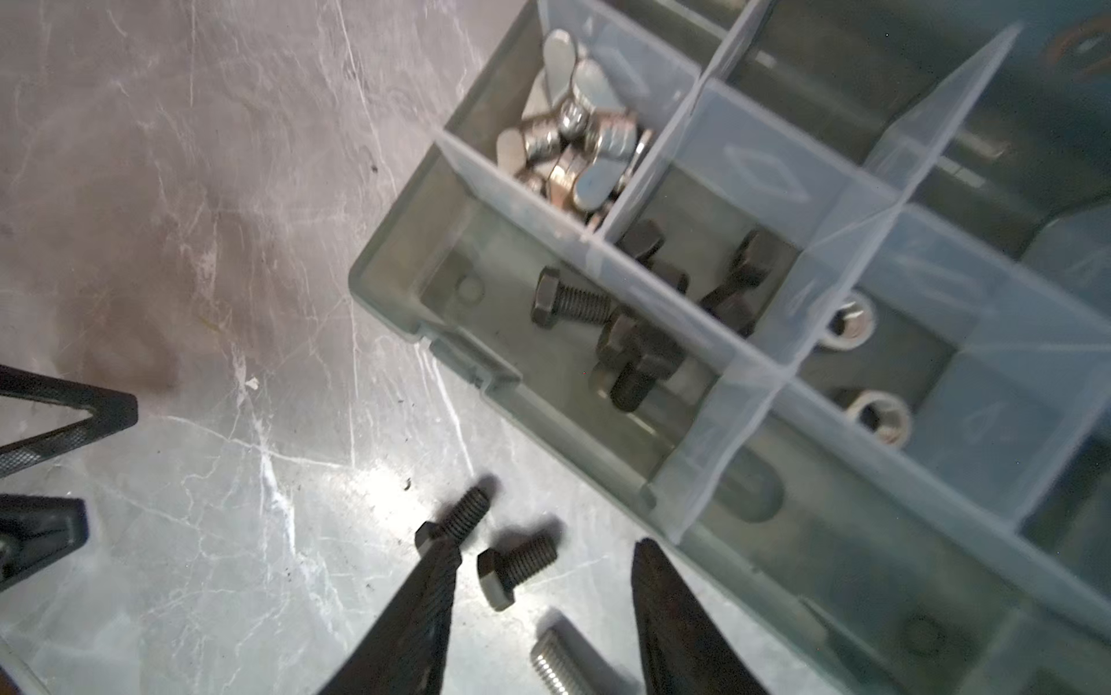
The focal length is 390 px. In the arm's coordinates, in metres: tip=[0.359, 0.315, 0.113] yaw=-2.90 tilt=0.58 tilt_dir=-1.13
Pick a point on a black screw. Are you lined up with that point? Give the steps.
Black screw: pixel (557, 300)
Spot straight below the gripper: (563, 471)
Gap right in the picture: about 0.000 m
Gap up in the picture: about 0.073 m
Picture right, in the arm's axes = (cos(yaw), sin(yaw)) = (cos(-2.90), sin(-2.90)) = (-0.971, -0.239)
Picture up, in the arm's axes = (-sin(yaw), cos(yaw)) = (0.239, -0.971)
Move = gap right * picture right + gap up * picture up = 0.000 * (-0.971, -0.239) + 0.073 * (0.239, -0.971) = (0.017, -0.071) m
Target = tip + move = (0.359, 0.315) + (0.017, -0.071) = (0.376, 0.244) m
Length of the move = sqrt(0.017^2 + (-0.071)^2) = 0.073 m
Lined up (within 0.02 m)? 0.073 >= 0.02, so no
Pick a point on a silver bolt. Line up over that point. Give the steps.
Silver bolt: pixel (550, 650)
Spot straight below the gripper: (563, 471)
Gap right in the picture: about -0.006 m
Gap up in the picture: about -0.069 m
Picture right, in the arm's axes = (cos(yaw), sin(yaw)) = (cos(-2.90), sin(-2.90)) = (-0.971, -0.239)
Picture up, in the arm's axes = (-sin(yaw), cos(yaw)) = (0.239, -0.971)
Move = gap right * picture right + gap up * picture up = -0.006 * (-0.971, -0.239) + (-0.069) * (0.239, -0.971) = (-0.011, 0.068) m
Target = tip + move = (0.359, 0.315) + (-0.011, 0.068) = (0.348, 0.383) m
Length of the move = sqrt((-0.011)^2 + 0.068^2) = 0.069 m
Lined up before moving (within 0.02 m)? 0.069 >= 0.02, so no
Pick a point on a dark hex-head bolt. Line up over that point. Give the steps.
Dark hex-head bolt: pixel (503, 570)
Spot straight below the gripper: (563, 471)
Gap right in the picture: about -0.026 m
Gap up in the picture: about -0.037 m
Picture right, in the arm's axes = (cos(yaw), sin(yaw)) = (cos(-2.90), sin(-2.90)) = (-0.971, -0.239)
Picture up, in the arm's axes = (-sin(yaw), cos(yaw)) = (0.239, -0.971)
Move = gap right * picture right + gap up * picture up = -0.026 * (-0.971, -0.239) + (-0.037) * (0.239, -0.971) = (0.016, 0.042) m
Target = tip + move = (0.359, 0.315) + (0.016, 0.042) = (0.375, 0.357) m
Length of the move = sqrt(0.016^2 + 0.042^2) = 0.045 m
Lined up before moving (within 0.02 m)? 0.045 >= 0.02, so no
